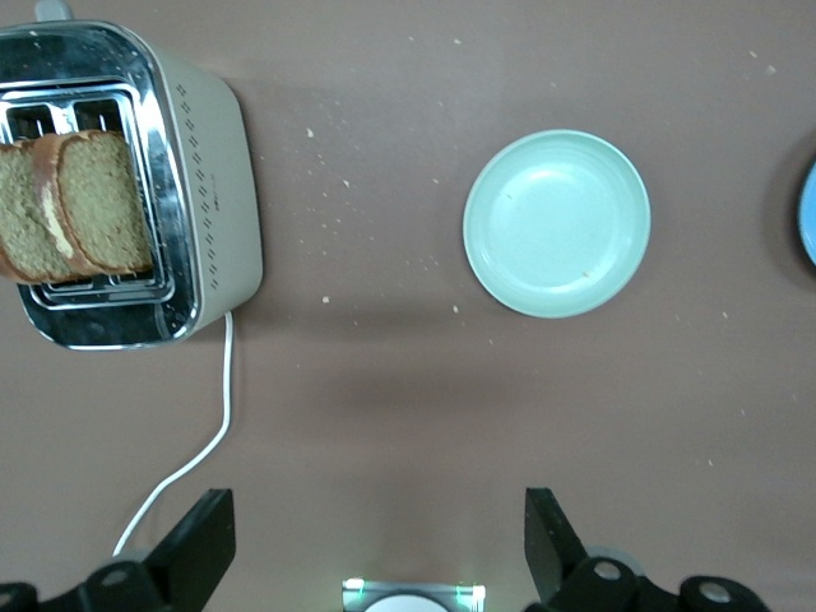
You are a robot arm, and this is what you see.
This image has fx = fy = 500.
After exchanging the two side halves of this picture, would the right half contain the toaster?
yes

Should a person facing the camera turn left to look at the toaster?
no

